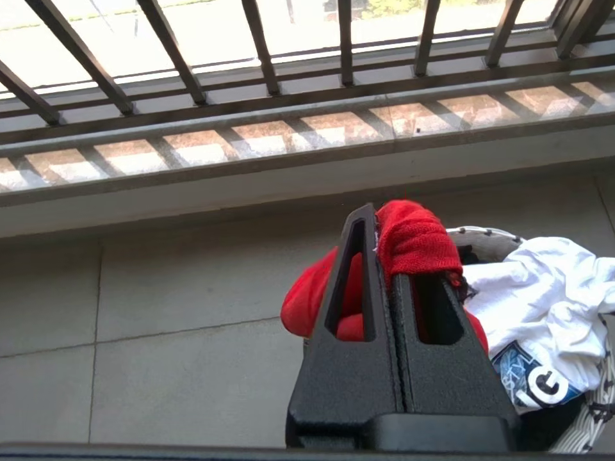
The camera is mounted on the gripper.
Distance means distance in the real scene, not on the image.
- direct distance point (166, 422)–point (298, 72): 0.739 m.
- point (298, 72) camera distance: 0.716 m.
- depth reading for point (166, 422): 0.876 m.
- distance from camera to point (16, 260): 1.036 m.
